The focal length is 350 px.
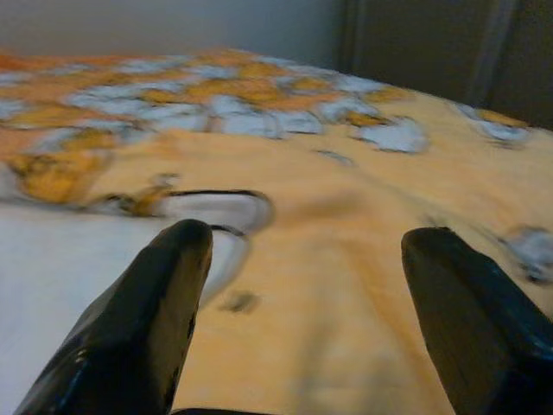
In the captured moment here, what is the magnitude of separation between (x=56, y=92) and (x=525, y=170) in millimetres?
950

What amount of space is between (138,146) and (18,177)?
136 millimetres

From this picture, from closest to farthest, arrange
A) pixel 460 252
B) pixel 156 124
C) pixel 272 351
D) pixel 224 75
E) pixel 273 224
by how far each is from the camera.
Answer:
pixel 460 252 < pixel 272 351 < pixel 273 224 < pixel 156 124 < pixel 224 75

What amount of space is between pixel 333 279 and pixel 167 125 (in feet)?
1.407

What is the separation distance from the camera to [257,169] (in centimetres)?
36.8

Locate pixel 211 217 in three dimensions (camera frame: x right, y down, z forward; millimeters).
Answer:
(-65, 9, 345)

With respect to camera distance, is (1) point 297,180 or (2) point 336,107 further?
(2) point 336,107

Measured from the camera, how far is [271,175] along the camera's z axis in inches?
14.01

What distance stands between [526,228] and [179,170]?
1.310 ft

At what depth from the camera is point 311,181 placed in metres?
0.340

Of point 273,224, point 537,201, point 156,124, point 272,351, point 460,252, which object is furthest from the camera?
point 156,124

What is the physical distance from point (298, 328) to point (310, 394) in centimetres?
4.4

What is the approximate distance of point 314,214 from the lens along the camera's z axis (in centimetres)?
32.8

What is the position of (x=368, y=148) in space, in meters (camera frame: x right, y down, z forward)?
(0.133, -0.088, 0.510)

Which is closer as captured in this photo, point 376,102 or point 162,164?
point 162,164

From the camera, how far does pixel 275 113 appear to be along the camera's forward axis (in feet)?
2.051

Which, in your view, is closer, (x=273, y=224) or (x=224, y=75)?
(x=273, y=224)

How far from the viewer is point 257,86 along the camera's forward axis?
0.801 m

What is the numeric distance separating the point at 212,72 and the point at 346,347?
2.769 feet

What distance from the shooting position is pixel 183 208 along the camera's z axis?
1.176 feet

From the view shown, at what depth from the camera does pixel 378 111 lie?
63.7cm

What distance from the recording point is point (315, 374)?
24.2 cm

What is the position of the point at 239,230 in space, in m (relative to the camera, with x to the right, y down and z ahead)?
(-0.036, 0.021, 0.333)
